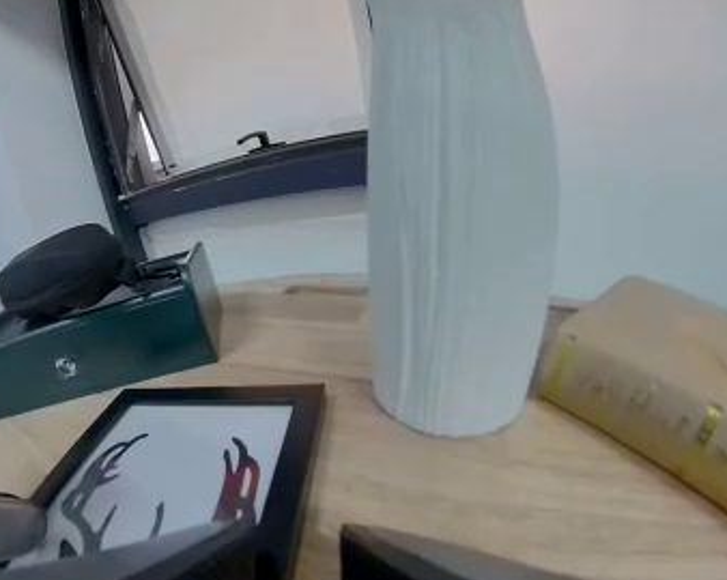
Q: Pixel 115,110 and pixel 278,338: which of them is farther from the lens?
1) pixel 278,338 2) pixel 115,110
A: 2
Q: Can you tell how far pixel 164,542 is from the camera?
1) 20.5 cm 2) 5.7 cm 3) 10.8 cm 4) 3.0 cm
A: 2
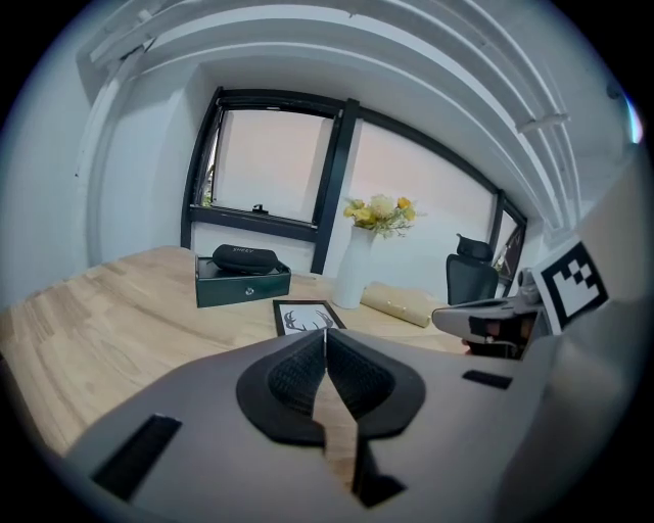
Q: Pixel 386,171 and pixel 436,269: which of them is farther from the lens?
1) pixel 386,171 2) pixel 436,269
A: 2
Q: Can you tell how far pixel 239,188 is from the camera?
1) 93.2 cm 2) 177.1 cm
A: 1
